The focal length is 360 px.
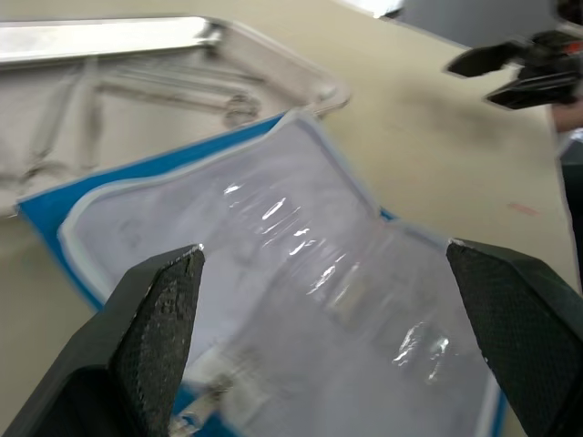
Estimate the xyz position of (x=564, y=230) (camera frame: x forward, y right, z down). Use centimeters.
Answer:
(26.7, 20.4, 1.0)

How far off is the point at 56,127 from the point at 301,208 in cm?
15.8

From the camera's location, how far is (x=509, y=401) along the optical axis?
0.072 m

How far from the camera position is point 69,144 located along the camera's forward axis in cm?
20.5

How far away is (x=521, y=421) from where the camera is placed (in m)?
0.068

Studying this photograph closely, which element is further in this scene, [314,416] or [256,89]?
[256,89]

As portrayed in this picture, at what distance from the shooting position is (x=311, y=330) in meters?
0.148

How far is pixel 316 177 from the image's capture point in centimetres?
19.9

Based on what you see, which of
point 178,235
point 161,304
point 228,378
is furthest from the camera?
point 178,235

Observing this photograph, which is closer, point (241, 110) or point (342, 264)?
point (342, 264)

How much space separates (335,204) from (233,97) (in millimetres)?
154

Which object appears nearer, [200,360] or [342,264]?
[200,360]

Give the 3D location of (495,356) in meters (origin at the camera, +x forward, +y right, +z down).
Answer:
(0.076, 0.043, 0.030)

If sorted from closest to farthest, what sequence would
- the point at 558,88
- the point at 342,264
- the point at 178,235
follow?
the point at 178,235, the point at 342,264, the point at 558,88

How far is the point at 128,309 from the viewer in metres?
0.063

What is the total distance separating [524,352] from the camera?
0.068m

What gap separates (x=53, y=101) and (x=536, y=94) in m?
0.388

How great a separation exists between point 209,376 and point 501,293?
0.089m

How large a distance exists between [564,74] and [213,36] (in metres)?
0.326

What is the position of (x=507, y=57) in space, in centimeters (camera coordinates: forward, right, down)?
(35.5, 21.5, -15.9)

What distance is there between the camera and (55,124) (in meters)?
0.218

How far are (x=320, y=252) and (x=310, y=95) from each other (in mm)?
201

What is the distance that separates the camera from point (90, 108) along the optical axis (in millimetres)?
239
